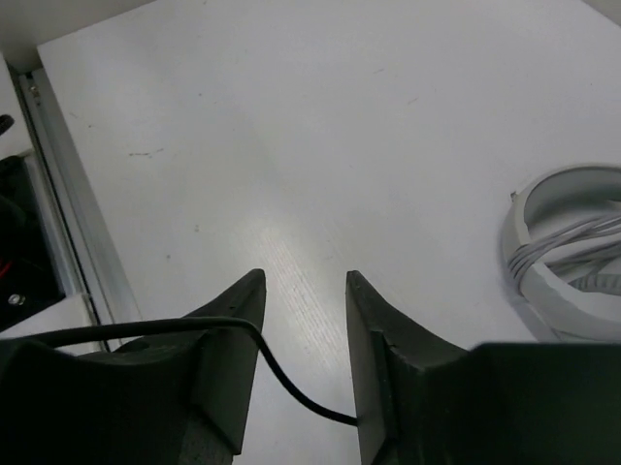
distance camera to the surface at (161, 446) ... 0.060 metres.
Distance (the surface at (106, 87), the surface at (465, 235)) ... 0.478 metres.
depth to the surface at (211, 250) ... 0.387 metres.
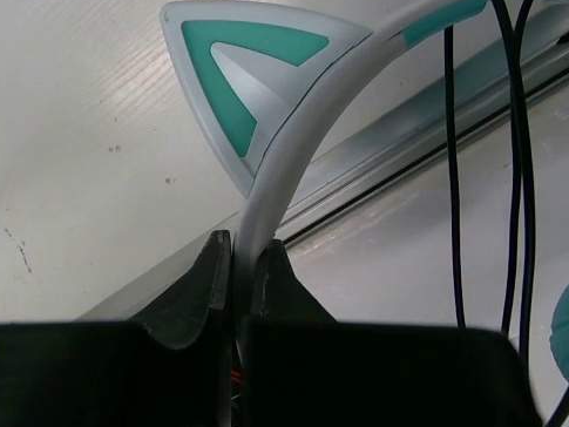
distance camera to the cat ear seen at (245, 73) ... 0.119 metres.
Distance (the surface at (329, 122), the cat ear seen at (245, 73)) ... 0.025 metres.
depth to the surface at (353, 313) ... 0.337 metres.
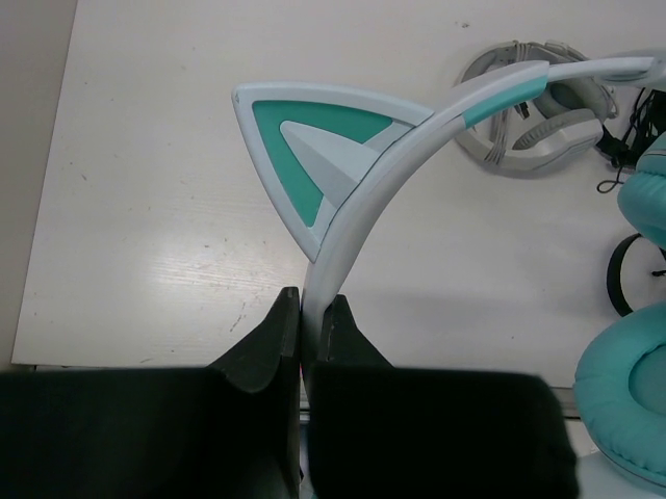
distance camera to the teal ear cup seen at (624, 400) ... 0.157 metres.
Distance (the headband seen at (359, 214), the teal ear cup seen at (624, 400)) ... 0.133 metres.
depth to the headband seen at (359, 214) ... 0.115 metres.
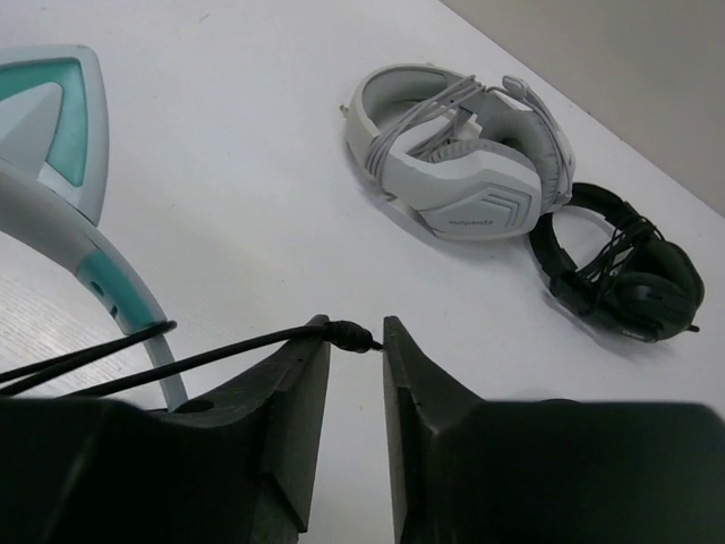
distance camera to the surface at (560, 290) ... 0.430 metres.
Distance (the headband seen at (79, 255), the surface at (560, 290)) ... 0.411 metres.
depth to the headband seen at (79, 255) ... 0.107 metres.
